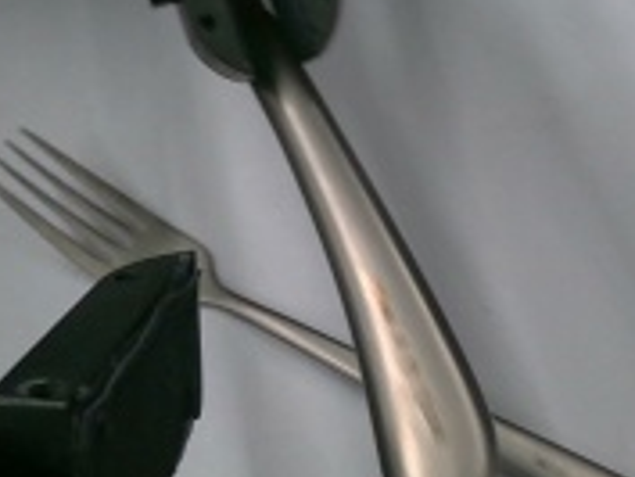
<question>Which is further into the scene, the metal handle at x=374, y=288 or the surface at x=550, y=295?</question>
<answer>The surface at x=550, y=295</answer>
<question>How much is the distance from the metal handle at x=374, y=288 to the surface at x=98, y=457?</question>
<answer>0.068 m</answer>
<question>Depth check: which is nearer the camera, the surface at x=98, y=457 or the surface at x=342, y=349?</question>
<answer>The surface at x=98, y=457</answer>
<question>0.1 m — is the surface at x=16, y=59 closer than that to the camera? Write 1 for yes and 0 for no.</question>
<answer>0</answer>
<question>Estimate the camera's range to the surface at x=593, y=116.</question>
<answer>0.224 m</answer>
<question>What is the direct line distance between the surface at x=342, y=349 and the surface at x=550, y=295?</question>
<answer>0.055 m</answer>
